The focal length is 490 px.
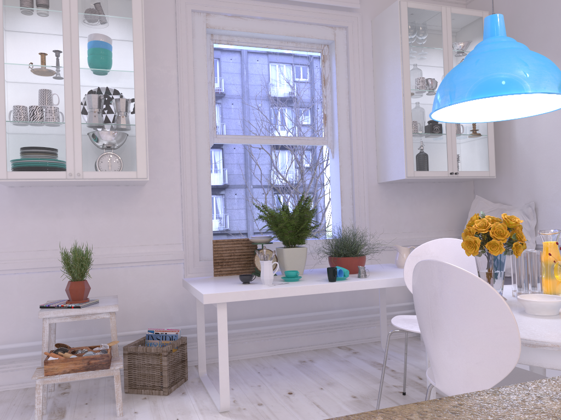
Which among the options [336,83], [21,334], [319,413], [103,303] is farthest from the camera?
[336,83]

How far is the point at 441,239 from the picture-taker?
258cm

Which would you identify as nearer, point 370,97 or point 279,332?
point 279,332

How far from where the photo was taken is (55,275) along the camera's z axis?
10.1 feet

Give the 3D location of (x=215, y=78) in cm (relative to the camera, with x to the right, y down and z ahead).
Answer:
(-48, -98, 362)

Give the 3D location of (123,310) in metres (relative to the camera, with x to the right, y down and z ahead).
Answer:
(-1.04, 0.67, 3.22)

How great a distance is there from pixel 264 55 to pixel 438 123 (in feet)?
4.64

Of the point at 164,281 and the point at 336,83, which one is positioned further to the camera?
the point at 336,83

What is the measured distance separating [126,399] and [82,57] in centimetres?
196

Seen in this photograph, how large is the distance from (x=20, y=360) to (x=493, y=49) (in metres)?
3.12

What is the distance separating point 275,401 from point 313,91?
2.37m

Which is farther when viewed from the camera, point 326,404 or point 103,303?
point 103,303

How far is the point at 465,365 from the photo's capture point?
52.3 inches

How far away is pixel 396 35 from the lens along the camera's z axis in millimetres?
3576

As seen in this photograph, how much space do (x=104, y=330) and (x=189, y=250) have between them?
753 mm

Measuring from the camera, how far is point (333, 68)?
3.87 meters

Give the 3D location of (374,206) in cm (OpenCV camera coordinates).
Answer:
(75, -3, 387)

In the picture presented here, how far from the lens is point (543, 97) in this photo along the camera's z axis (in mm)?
2175

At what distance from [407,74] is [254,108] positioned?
1159mm

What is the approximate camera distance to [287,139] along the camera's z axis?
3.78 meters

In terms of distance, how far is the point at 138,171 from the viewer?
2896 mm

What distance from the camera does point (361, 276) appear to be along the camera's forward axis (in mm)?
2780

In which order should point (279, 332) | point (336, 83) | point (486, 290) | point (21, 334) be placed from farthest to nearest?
point (336, 83) → point (279, 332) → point (21, 334) → point (486, 290)
